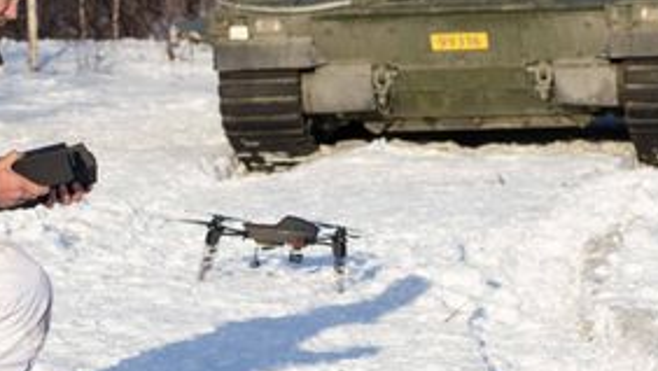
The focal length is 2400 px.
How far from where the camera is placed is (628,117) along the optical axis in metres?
14.7

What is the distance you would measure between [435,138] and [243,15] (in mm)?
2321

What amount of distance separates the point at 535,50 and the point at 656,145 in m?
1.03

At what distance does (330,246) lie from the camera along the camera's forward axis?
11.2 metres

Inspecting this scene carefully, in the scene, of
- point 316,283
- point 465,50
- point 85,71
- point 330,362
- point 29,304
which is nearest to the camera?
point 29,304

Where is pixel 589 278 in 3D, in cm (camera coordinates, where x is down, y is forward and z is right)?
(41, 1056, 115)

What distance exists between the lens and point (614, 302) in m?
9.81

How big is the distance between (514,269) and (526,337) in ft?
5.13

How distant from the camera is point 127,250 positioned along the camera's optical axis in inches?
435

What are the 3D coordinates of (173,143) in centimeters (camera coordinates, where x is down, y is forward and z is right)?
(-29, 1661, -107)

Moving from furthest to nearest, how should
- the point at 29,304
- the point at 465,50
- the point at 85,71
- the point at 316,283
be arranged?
the point at 85,71, the point at 465,50, the point at 316,283, the point at 29,304

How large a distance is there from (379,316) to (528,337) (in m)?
0.61

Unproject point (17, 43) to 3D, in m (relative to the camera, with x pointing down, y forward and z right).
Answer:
(-1.58, 26.57, -3.44)

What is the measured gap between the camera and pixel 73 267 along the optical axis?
10.6m

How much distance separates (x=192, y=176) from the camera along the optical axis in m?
14.6

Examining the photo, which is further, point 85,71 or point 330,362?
point 85,71

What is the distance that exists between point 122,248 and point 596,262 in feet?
7.17

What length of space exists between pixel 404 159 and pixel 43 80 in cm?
736

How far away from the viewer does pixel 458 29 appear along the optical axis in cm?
1460

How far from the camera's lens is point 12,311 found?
579 centimetres

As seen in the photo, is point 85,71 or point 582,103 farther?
point 85,71

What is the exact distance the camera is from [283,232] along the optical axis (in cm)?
975

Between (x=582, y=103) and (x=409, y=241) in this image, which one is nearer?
(x=409, y=241)
